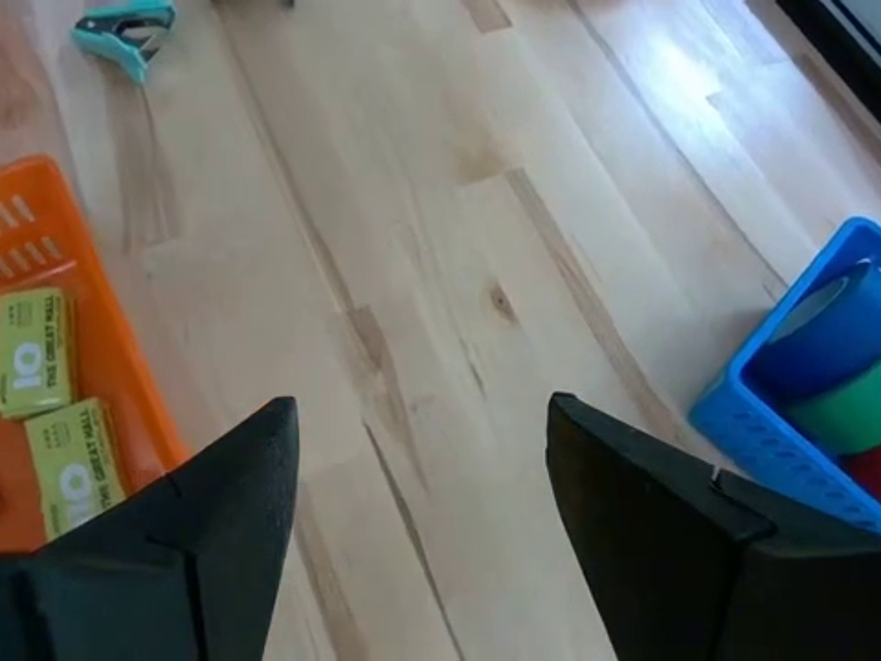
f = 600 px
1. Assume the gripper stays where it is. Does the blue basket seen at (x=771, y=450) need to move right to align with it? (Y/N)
N
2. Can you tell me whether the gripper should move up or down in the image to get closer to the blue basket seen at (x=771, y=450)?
down
